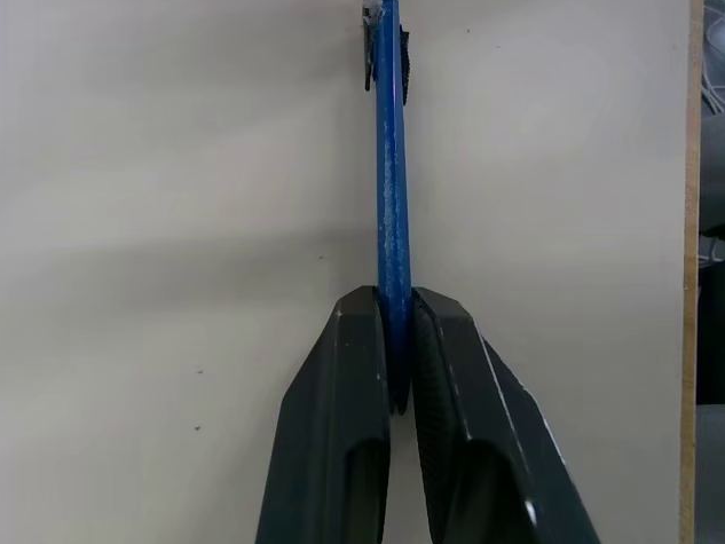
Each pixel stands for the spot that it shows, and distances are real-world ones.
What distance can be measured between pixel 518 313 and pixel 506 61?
0.07 metres

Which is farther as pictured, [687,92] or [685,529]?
[687,92]

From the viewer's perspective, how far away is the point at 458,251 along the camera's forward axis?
0.333ft

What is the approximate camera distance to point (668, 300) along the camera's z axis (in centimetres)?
10.2

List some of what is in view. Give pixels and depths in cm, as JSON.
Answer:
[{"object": "blue cutter", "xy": [392, 215], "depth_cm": 9.6}]

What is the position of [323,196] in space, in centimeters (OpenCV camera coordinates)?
(-0.9, -1.8, 10.7)

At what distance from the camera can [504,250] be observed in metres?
0.10

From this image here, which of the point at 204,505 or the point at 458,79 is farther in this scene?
the point at 458,79

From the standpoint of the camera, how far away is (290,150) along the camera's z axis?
0.365ft

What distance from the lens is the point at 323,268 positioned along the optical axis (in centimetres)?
10.2

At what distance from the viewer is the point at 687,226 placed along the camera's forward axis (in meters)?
0.11

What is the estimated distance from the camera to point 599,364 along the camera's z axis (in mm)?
97

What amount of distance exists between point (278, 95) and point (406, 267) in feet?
0.20

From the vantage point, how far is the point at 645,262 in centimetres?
10.5

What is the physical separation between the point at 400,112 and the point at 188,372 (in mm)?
76

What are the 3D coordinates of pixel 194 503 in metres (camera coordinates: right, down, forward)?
(-0.032, 0.045, 0.086)

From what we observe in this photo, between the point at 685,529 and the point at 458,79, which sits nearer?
the point at 685,529

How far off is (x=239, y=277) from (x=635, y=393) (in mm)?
90
